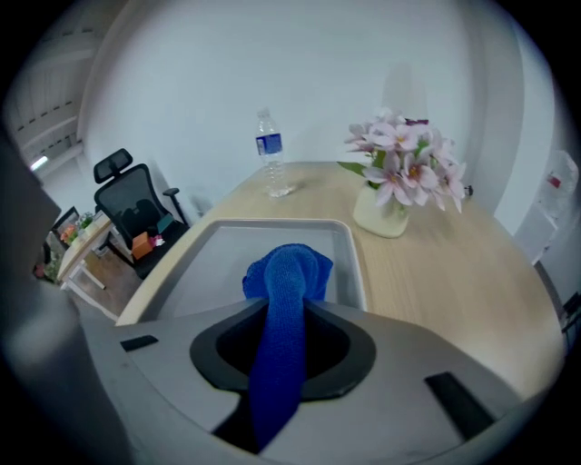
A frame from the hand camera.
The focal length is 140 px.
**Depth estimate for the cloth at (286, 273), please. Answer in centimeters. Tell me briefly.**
From where the picture was taken, the cloth at (286, 273) is about 10.1 centimeters away.

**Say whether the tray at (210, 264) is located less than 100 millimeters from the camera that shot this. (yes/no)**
no

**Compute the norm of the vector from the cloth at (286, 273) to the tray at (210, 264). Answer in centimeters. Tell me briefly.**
The distance from the cloth at (286, 273) to the tray at (210, 264) is 15.6 centimeters.

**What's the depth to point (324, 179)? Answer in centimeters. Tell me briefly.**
From the viewpoint of this photo, point (324, 179) is 44.1 centimeters away.

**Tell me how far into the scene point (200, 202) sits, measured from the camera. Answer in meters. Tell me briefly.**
Point (200, 202) sits 1.059 meters from the camera.

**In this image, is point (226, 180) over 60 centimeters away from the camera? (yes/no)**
yes

